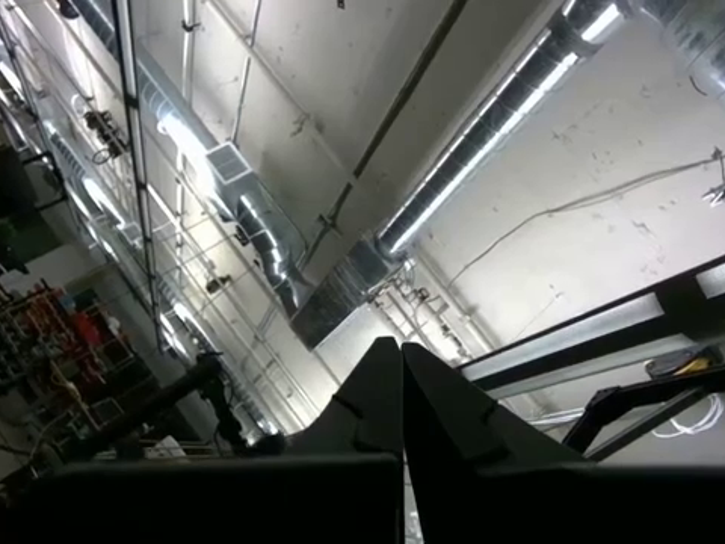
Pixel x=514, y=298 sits 2.55m from the camera.
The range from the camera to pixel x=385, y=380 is 0.08m.
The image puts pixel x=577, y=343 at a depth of 1.72m.
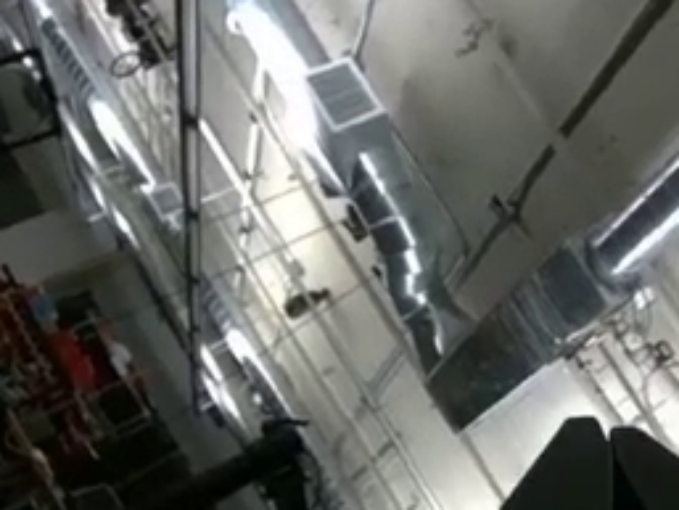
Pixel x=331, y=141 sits 3.49m from the camera.
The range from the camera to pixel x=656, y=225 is 2.24m.
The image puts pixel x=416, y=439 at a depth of 4.62m.
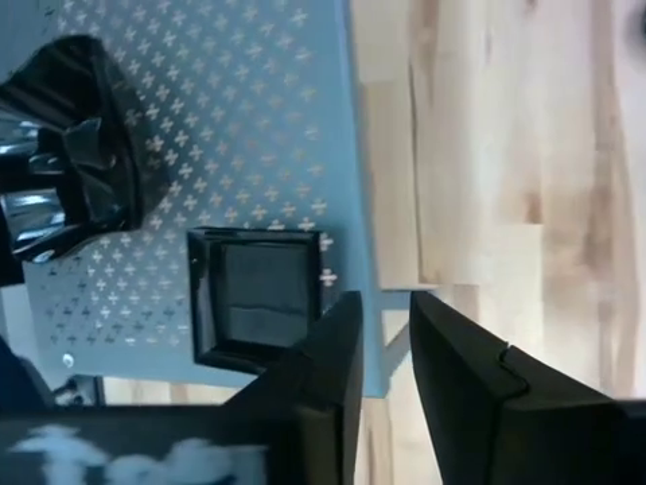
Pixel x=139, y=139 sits 0.23m from the camera.
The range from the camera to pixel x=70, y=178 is 0.23m.
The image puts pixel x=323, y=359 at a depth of 0.07m.
